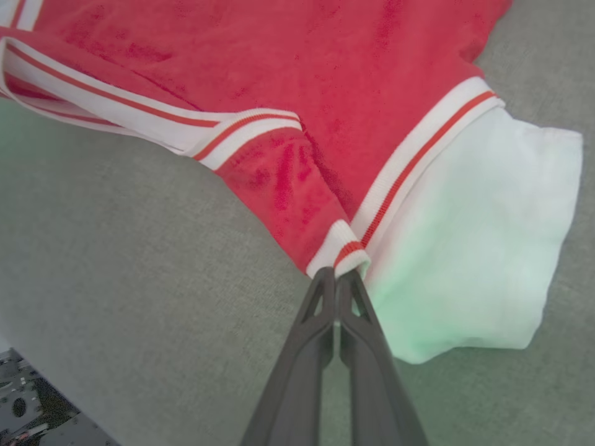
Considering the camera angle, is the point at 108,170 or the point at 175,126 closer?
the point at 175,126

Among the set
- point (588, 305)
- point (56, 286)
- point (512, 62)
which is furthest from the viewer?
point (56, 286)

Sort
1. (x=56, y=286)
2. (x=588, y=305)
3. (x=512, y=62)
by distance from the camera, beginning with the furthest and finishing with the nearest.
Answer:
(x=56, y=286) → (x=512, y=62) → (x=588, y=305)

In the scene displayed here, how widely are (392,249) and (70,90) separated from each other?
7.15 inches

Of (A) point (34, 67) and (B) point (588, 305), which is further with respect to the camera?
(A) point (34, 67)

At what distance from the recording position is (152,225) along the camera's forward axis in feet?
0.645

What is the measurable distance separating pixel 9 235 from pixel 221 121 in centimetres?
19.1

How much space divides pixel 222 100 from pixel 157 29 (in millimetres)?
78

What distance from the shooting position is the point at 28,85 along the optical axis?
0.174m

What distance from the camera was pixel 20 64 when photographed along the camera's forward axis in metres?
0.163

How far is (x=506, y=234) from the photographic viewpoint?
129 millimetres

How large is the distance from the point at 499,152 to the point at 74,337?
262mm

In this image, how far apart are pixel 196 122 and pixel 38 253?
0.155 metres

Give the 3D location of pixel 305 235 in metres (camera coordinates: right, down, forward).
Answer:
(0.004, 0.006, 0.135)

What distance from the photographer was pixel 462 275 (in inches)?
4.95

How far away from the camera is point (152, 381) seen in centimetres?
18.1

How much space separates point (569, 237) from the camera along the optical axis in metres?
0.132

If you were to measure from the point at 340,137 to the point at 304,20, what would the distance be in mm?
86

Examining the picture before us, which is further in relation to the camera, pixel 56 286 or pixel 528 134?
pixel 56 286

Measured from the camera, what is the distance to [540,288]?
0.126 m

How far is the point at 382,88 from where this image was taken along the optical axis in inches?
6.44

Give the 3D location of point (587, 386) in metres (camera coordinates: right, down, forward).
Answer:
(0.133, 0.076, 0.122)

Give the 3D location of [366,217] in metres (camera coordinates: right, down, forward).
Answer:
(0.031, -0.002, 0.133)
